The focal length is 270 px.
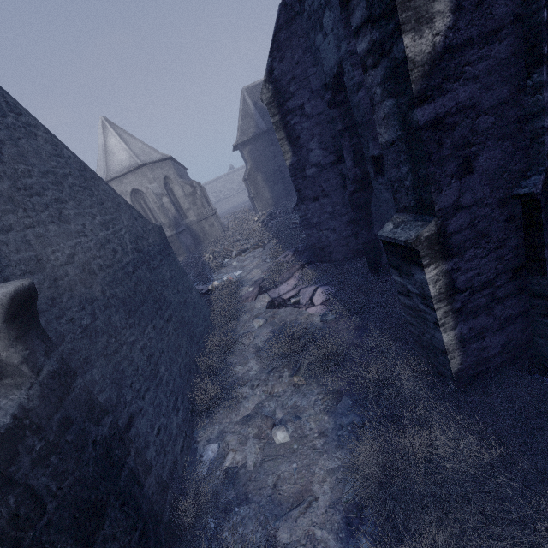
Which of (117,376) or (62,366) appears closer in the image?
(62,366)

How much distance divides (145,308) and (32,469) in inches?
122

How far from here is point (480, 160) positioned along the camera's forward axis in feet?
7.82

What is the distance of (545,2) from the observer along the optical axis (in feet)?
6.67

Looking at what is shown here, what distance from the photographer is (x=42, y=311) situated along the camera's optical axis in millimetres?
2863

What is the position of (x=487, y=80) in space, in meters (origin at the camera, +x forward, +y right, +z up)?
(2.21, 1.73, 1.57)

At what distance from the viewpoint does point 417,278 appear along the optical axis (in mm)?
2764

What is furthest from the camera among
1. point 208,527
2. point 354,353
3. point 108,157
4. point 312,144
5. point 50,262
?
point 108,157

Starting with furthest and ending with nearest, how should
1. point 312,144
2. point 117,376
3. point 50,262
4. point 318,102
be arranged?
point 312,144 > point 318,102 > point 117,376 > point 50,262

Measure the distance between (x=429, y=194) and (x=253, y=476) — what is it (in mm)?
3772

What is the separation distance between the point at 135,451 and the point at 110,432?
1.37 feet

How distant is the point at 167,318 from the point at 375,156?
5.14m

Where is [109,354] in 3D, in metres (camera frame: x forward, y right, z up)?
(3.52, -2.12, -1.04)

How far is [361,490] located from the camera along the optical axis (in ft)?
9.23

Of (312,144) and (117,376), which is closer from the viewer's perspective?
(117,376)

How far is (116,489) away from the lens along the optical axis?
96.1 inches

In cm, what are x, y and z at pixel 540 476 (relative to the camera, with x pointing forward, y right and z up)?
(211, 205, -156)

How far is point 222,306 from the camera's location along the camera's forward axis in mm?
8023

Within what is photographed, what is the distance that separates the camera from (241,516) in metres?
3.07

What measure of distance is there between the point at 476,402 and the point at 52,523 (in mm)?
3637

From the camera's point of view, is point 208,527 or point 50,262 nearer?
point 208,527

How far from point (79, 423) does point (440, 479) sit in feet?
10.6

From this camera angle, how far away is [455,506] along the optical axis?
84.6 inches
